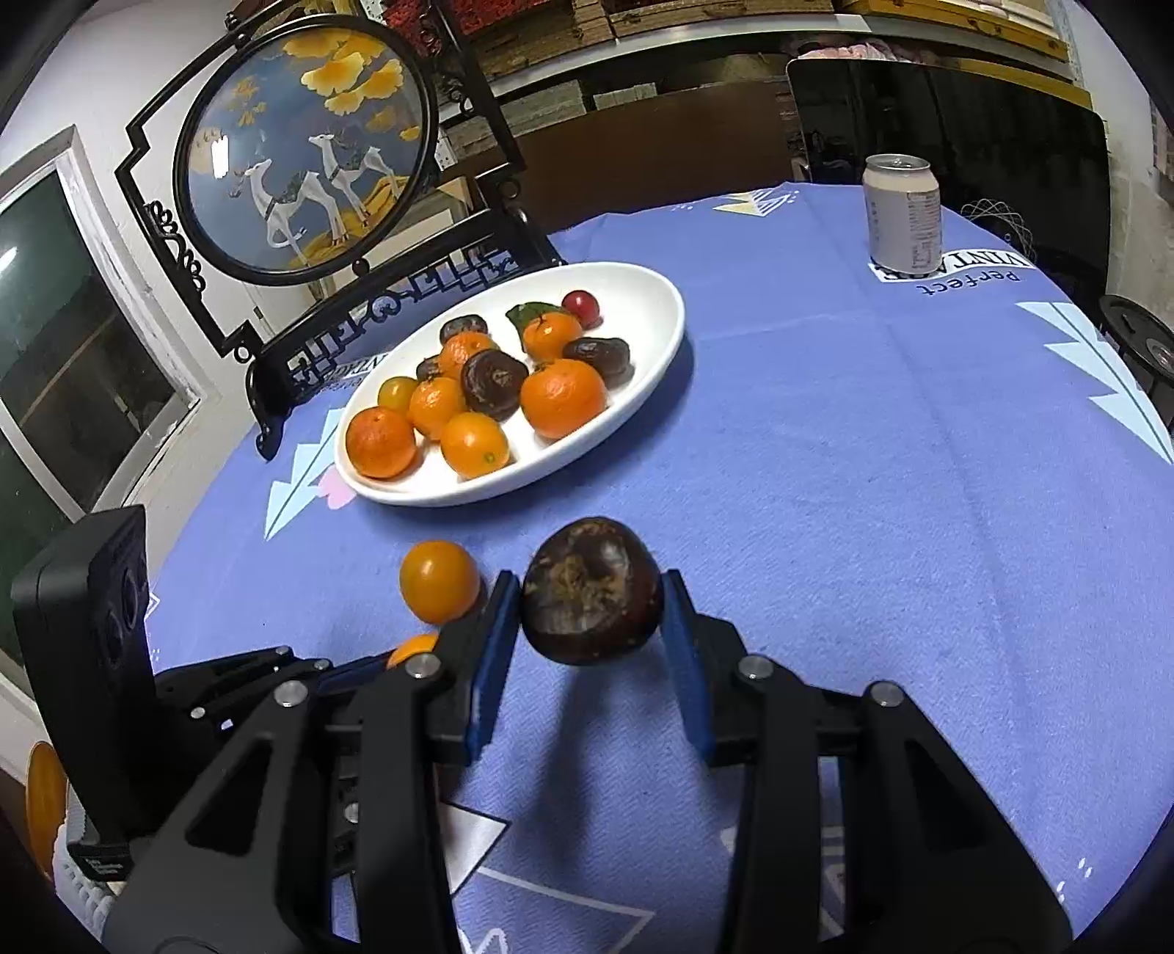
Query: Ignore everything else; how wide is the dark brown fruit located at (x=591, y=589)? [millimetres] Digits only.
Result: 36
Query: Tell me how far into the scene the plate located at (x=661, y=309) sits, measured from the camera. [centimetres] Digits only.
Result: 27.8
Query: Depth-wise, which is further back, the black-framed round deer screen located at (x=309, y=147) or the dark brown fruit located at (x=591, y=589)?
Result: black-framed round deer screen
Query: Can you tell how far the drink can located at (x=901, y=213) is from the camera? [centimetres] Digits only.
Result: 22.8
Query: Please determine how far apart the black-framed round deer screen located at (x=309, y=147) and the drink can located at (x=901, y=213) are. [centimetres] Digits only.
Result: 53.0
